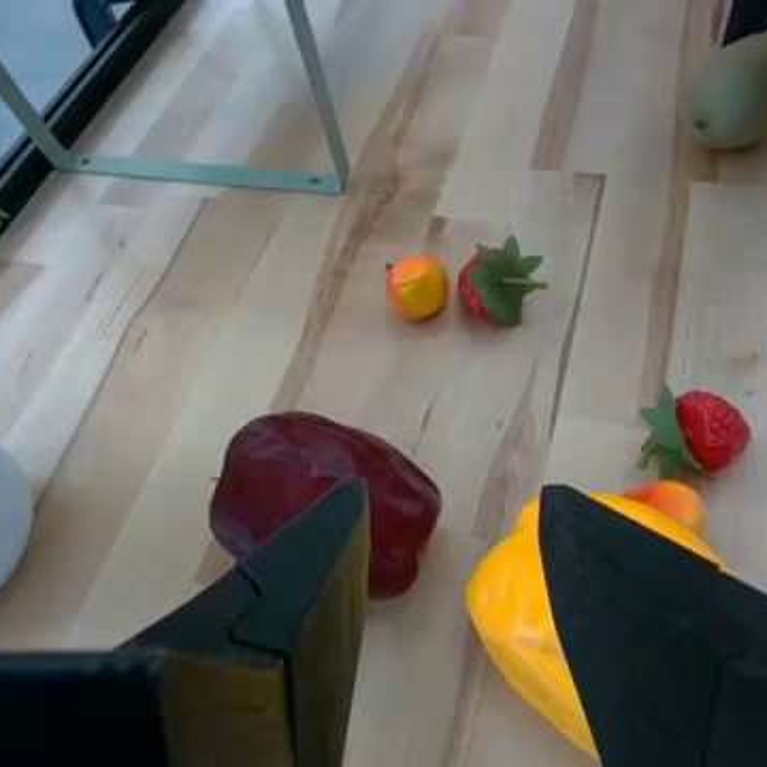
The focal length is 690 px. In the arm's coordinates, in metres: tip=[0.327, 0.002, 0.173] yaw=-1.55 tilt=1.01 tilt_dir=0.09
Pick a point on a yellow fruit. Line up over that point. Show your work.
Yellow fruit: pixel (523, 614)
Where the gripper would land: (478, 730)
Offset right in the image ≈ 0.015 m
Offset up in the image ≈ 0.019 m
Image right, in the arm's axes = (cos(yaw), sin(yaw)) = (cos(-1.55), sin(-1.55)) = (0.021, -1.000)
Image up, in the arm's axes = (-sin(yaw), cos(yaw)) = (1.000, 0.021)
Move = offset right × image right + offset up × image up = 0.015 × (0.021, -1.000) + 0.019 × (1.000, 0.021) = (0.019, -0.015) m
Target = tip + move = (0.327, 0.002) + (0.019, -0.015) = (0.346, -0.013) m
Distance to move = √(0.019² + (-0.015)²) = 0.024 m
Lined up to begin with (within 0.02 m)? 0.024 ≥ 0.02, so no
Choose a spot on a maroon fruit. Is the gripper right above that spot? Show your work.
Maroon fruit: pixel (286, 465)
Where the gripper would land: (478, 730)
Offset right in the image ≈ -0.060 m
Offset up in the image ≈ 0.074 m
Image right, in the arm's axes = (cos(yaw), sin(yaw)) = (cos(-1.55), sin(-1.55)) = (0.021, -1.000)
Image up, in the arm's axes = (-sin(yaw), cos(yaw)) = (1.000, 0.021)
Move = offset right × image right + offset up × image up = -0.060 × (0.021, -1.000) + 0.074 × (1.000, 0.021) = (0.073, 0.062) m
Target = tip + move = (0.327, 0.002) + (0.073, 0.062) = (0.400, 0.064) m
Distance to move = √(0.073² + 0.062²) = 0.096 m
Lined up (within 0.02 m)? 0.096 ≥ 0.02, so no
